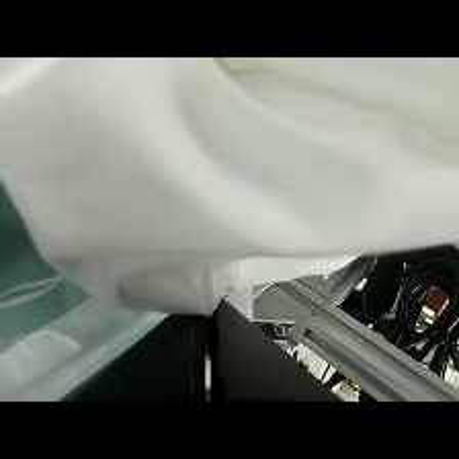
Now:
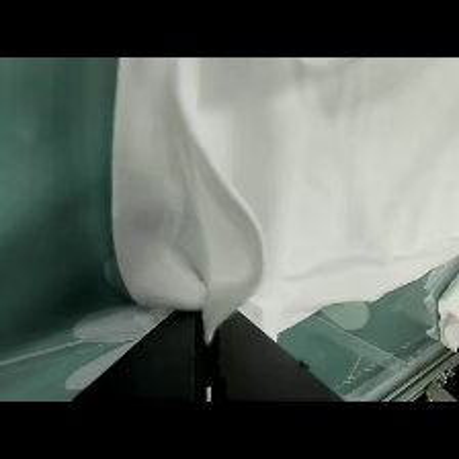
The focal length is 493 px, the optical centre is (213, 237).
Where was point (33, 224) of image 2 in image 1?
out of view
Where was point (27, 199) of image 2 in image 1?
out of view
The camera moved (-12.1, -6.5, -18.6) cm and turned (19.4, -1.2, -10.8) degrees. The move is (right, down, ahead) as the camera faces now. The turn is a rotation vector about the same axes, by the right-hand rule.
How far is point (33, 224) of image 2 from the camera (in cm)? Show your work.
In image 1: out of view, so can't triangulate
Estimated depth: about 11.6 cm
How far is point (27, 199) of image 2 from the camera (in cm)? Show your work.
In image 1: out of view, so can't triangulate
Estimated depth: about 11.2 cm
